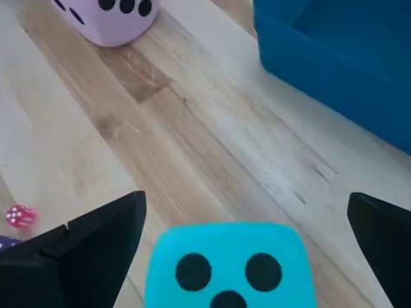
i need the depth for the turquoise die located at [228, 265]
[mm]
Depth: 128 mm.
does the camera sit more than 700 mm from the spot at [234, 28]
no
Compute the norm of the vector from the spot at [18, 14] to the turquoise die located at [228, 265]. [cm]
36 cm or so.
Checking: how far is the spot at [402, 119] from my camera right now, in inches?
It's 7 in away.
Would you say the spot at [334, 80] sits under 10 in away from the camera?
yes
